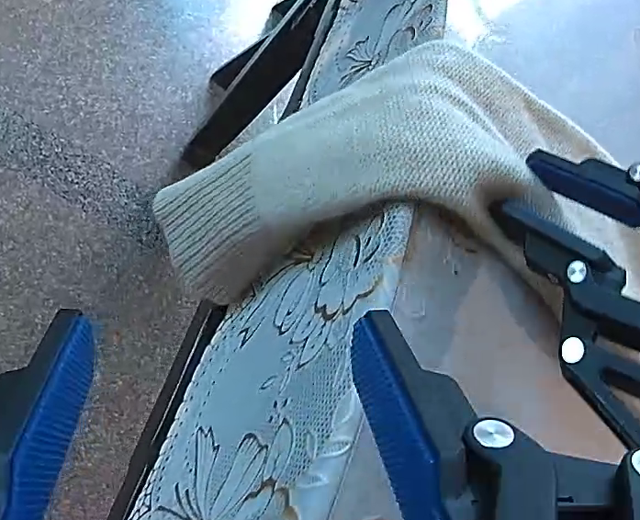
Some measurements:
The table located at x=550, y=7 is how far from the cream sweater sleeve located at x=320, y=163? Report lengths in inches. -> Roughly 9.7 inches
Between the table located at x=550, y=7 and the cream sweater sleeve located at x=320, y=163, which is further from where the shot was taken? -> The table
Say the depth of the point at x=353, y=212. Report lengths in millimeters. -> Roughly 226 millimeters
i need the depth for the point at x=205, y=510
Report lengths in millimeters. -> Roughly 206 millimeters
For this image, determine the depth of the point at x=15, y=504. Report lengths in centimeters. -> Roughly 6.5 centimeters
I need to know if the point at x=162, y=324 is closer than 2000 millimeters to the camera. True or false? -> True
